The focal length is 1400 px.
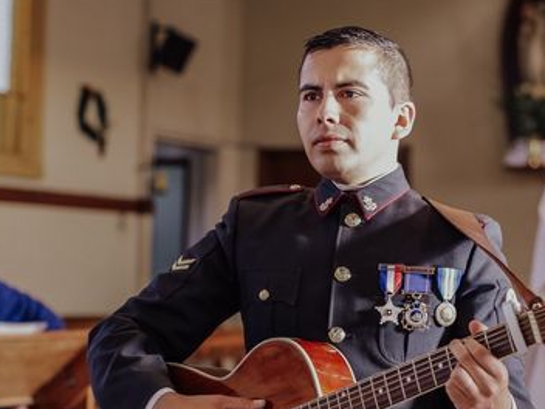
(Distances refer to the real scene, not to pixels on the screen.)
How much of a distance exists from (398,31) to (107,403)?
8.57 meters

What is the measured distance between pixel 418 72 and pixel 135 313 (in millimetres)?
8365

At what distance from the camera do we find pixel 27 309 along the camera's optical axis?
5188mm

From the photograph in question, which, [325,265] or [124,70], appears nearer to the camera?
[325,265]

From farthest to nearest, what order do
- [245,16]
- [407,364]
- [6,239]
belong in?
[245,16] → [6,239] → [407,364]

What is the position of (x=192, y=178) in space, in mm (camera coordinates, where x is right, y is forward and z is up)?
(-633, 11228, 202)

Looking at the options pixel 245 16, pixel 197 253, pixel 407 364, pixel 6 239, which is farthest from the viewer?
pixel 245 16

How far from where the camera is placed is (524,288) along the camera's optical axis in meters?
1.94

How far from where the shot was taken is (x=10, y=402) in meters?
4.74

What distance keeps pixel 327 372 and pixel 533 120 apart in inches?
310

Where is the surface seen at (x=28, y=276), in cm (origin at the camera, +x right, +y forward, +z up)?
(-162, 944, -48)

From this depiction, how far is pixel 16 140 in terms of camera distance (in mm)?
9449

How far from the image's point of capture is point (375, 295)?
2.07 m

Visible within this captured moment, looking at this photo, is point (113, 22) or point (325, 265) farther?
point (113, 22)

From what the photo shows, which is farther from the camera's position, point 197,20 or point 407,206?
point 197,20

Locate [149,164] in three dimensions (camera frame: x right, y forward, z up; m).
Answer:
(-0.90, 10.39, 0.29)

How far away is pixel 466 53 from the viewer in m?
10.2

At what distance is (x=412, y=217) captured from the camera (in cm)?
213

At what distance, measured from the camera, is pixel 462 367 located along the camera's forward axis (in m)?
1.78

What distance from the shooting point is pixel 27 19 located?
9.52 meters

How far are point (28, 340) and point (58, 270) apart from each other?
16.8 ft

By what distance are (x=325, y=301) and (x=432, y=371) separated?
30cm

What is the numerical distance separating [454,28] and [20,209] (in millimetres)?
3381
